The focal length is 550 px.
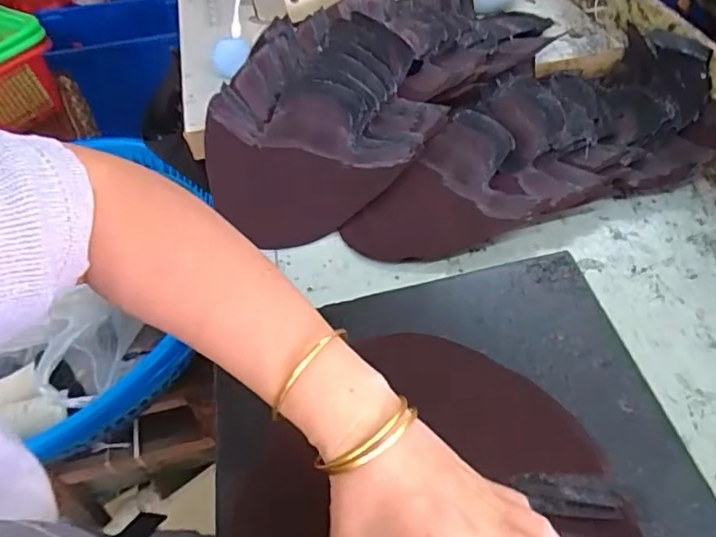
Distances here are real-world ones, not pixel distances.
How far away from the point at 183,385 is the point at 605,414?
22.85 inches

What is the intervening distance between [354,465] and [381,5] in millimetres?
600

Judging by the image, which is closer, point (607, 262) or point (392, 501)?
point (392, 501)

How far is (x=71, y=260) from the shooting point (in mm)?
306

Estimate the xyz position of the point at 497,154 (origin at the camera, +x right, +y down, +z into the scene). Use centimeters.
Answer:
(14.2, -11.5, 53.5)

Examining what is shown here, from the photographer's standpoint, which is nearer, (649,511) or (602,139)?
(649,511)

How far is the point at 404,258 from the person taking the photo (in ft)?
1.71

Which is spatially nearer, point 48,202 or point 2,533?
point 2,533

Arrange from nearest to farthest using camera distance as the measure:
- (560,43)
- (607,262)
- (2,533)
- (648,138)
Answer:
1. (2,533)
2. (607,262)
3. (648,138)
4. (560,43)

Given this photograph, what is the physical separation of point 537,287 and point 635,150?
218 mm

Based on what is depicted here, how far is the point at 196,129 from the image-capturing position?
0.63 m

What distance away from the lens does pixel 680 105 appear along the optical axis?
0.54 meters

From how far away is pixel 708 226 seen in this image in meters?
0.50

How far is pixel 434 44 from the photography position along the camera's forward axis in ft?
2.04

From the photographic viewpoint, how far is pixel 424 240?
52.5cm

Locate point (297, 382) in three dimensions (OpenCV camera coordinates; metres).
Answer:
(-0.028, 0.057, 0.298)

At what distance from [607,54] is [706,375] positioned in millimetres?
426

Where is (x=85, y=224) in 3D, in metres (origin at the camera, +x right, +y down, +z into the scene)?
(-0.133, -0.024, 0.304)

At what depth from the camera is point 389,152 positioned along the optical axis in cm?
57.7

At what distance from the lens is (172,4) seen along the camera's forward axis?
4.861ft

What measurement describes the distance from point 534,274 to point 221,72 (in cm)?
45.1

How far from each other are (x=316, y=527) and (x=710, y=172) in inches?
20.27

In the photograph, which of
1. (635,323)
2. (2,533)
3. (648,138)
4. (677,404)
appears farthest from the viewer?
(648,138)
